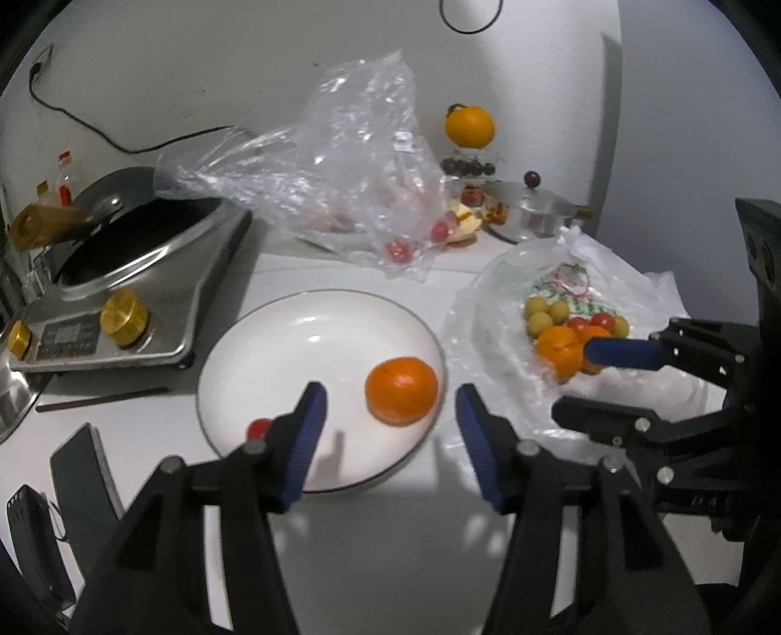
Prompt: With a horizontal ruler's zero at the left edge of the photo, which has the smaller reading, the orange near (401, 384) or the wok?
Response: The wok

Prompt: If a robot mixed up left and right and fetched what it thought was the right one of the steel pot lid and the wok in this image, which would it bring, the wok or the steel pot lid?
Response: The wok

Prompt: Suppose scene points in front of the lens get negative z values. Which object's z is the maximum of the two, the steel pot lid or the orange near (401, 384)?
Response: The orange

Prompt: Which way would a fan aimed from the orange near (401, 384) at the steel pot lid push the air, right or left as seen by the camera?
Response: Right

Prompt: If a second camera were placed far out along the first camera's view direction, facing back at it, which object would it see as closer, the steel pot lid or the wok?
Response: The steel pot lid

